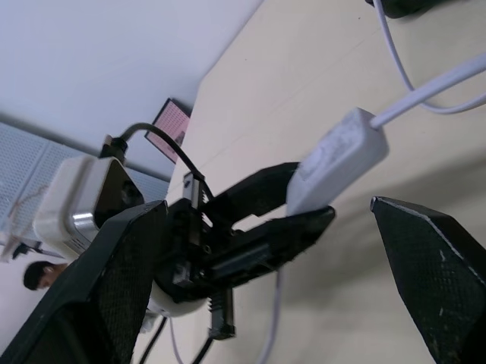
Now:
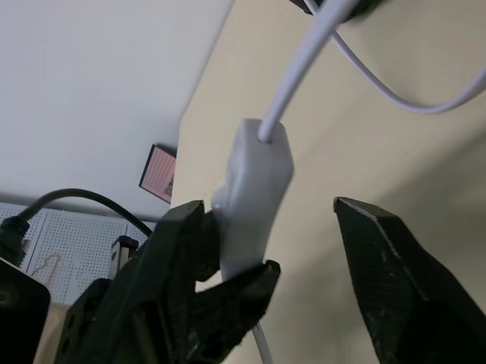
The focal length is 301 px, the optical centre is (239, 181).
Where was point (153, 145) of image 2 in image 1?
[168, 99]
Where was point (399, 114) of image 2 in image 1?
[417, 109]
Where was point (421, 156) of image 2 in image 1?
[426, 143]
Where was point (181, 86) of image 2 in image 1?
[209, 48]
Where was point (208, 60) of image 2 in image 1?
[241, 29]
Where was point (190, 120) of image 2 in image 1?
[210, 84]
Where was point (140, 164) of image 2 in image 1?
[150, 116]
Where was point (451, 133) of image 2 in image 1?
[452, 129]
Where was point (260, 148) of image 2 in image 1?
moved
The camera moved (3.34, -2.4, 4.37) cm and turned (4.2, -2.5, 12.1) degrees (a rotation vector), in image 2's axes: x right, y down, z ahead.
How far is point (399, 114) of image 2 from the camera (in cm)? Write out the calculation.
Same point in image 1: (417, 109)
Lens distortion: small
Without the rotation = (417, 109) rotated by (-4.2, 2.5, -12.1) degrees = (414, 93)
Parallax in y = 93 − 114 = -21 px
Pixels from centre = 93 − 181 = -88 px
Depth = (focal length × move down − pixels from centre × move ahead) ÷ parallax = (301 × (-2.4) − (-88) × 4.37) ÷ (-21) = (-722.4 − (-384.56)) ÷ (-21) = -337.84 ÷ (-21) = 16.1 cm
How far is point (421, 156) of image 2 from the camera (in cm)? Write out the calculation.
Same point in image 1: (426, 143)
Lens distortion: small
Without the rotation = (426, 143) rotated by (-4.2, 2.5, -12.1) degrees = (432, 124)
Parallax in y = 124 − 156 = -32 px
Pixels from centre = 124 − 181 = -57 px
Depth = (focal length × move down − pixels from centre × move ahead) ÷ parallax = (301 × (-2.4) − (-57) × 4.37) ÷ (-32) = (-722.4 − (-249.09)) ÷ (-32) = -473.31 ÷ (-32) = 14.8 cm
